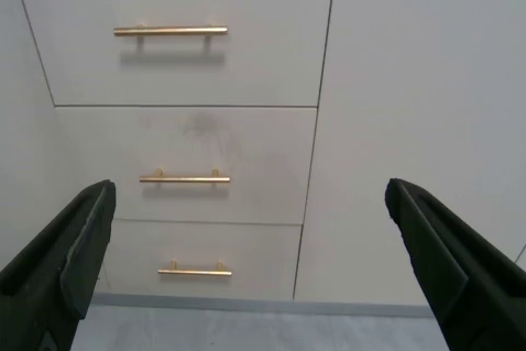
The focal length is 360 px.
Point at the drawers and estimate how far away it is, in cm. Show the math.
Location: (189, 143)
Endpoints: (83, 164), (306, 167)
Span in pixels = √((306 − 83)² + (167 − 164)²) = 223 px
Actual span ≈ 38.2 cm
Distance = focal length × actual span ÷ span in pixels = 360 × 38.2 ÷ 223 = 61.7 cm
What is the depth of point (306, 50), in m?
0.492
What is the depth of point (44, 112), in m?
0.572
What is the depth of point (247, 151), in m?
0.590
